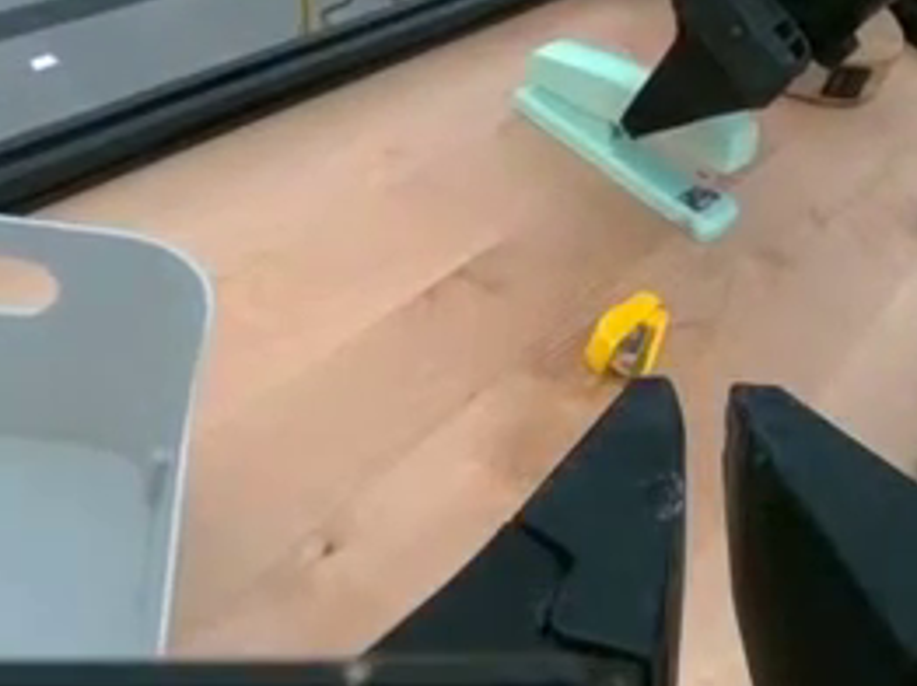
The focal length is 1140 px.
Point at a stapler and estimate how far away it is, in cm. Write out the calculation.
Position in the image: (586, 82)
Endpoints: (526, 84), (723, 176)
Size in pixels = sqrt((723 - 526)^2 + (176 - 84)^2) = 217 px
True size: about 10.7 cm
Distance from the camera = focal length * true size / size in pixels = 1140 * 10.7 / 217 = 56.2 cm
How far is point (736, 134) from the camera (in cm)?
50.4
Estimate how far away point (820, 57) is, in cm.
47.2
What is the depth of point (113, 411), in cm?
32.4
